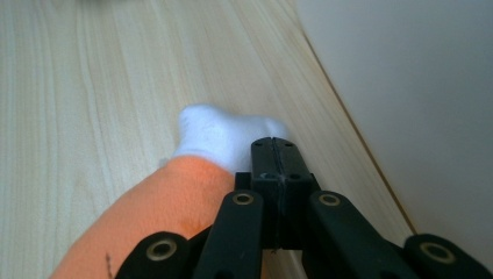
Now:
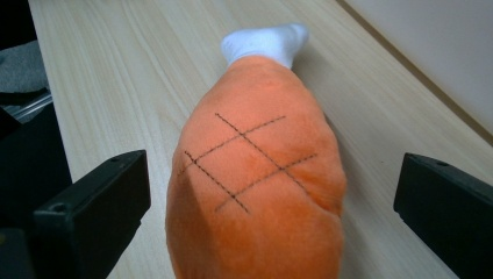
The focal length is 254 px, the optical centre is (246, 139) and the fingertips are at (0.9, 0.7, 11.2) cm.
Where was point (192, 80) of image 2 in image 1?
[129, 143]
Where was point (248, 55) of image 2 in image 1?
[196, 154]
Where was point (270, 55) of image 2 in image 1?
[223, 162]
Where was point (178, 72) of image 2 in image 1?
[115, 127]
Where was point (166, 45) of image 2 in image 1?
[112, 87]
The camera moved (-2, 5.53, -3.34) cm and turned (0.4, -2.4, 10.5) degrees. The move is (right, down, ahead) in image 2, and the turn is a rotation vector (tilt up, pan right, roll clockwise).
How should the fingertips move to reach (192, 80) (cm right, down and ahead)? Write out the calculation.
In image 1: (129, 143)
Lens distortion: small
With the camera's turn undone = (129, 143) rotated by (-0.4, 2.4, -10.5) degrees = (144, 165)
Shift in y = 165 - 80 = 85 px
Pixels from centre = 165 - 139 = 26 px
Depth = (focal length · move down - pixels from centre · move ahead) / shift = (254 · 5.53 - 26 · (-3.34)) / 85 = (1404.62 - (-86.84)) / 85 = 1491.46 / 85 = 17.5 cm
Right of the camera = (x - centre x) · depth / focal length = (192 - 246) · 17.5 / 254 = -3.7 cm
Down from the camera = (y - centre y) · depth / focal length = (80 - 139) · 17.5 / 254 = -4.1 cm
Offset = (right, down, depth) - fingertips = (-3.7, -4.1, 17.5) - (0.9, 0.7, 11.2) = (-4.6, -4.8, 6.3) cm
Between the fingers? no
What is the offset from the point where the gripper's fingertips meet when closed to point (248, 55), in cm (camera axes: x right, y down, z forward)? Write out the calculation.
In image 1: (196, 154)
Lens distortion: small
With the camera's turn undone = (196, 154) rotated by (-0.4, 2.4, -10.5) degrees = (211, 163)
Shift in y = 163 - 55 = 108 px
Pixels from centre = 163 - 139 = 24 px
Depth = (focal length · move down - pixels from centre · move ahead) / shift = (254 · 5.53 - 24 · (-3.34)) / 108 = (1404.62 - (-80.16)) / 108 = 1484.78 / 108 = 13.7 cm
Right of the camera = (x - centre x) · depth / focal length = (248 - 246) · 13.7 / 254 = 0.1 cm
Down from the camera = (y - centre y) · depth / focal length = (55 - 139) · 13.7 / 254 = -4.5 cm
Offset = (right, down, depth) - fingertips = (0.1, -4.5, 13.7) - (0.9, 0.7, 11.2) = (-0.8, -5.2, 2.5) cm
Between the fingers? no
